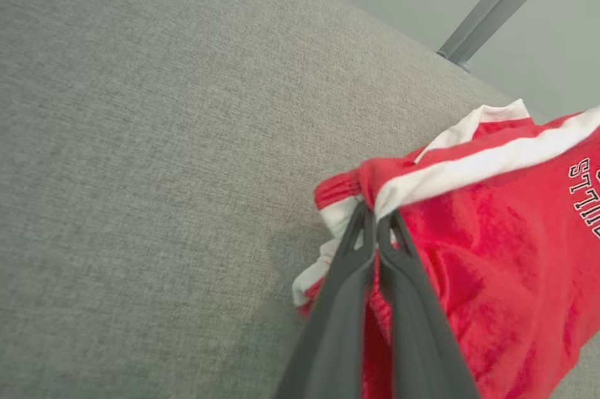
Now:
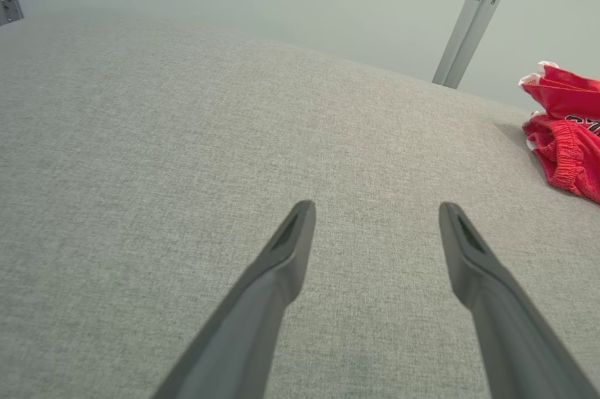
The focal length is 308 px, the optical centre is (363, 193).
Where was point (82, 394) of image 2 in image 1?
out of view
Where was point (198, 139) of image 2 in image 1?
[50, 287]
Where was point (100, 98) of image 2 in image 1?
out of view
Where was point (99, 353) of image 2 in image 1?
out of view
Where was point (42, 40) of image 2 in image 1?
out of view
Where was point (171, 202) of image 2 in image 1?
out of view
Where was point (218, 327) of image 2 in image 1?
on the gripper
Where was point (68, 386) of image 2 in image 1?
out of view
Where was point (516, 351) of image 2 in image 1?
on the gripper
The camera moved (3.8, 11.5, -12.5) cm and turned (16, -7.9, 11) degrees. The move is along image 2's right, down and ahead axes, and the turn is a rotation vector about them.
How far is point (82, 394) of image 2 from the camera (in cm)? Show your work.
Match in image 1: out of view, so can't triangulate
Estimated depth ≈ 11.7 cm
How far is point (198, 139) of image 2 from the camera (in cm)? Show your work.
Match in image 1: (50, 287)
Lens distortion: too large to triangulate
Estimated depth ≈ 21.9 cm
